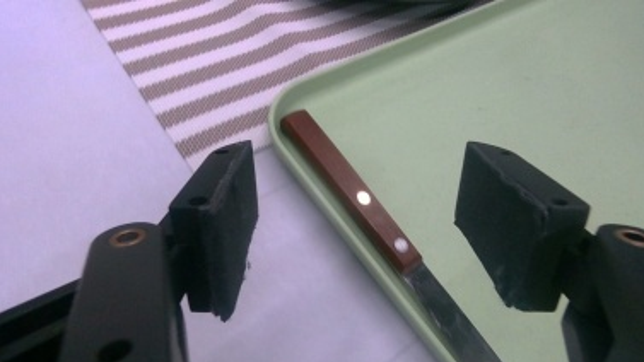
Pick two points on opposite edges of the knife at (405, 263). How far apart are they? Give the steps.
Physical size: about 1.3 cm
Edges: (396, 270), (420, 253)
Apparent size = sqrt((420 - 396)^2 + (270 - 253)^2) = 29 px
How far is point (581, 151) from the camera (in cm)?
21.3
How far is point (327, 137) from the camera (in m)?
0.189
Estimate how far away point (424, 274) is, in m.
0.164
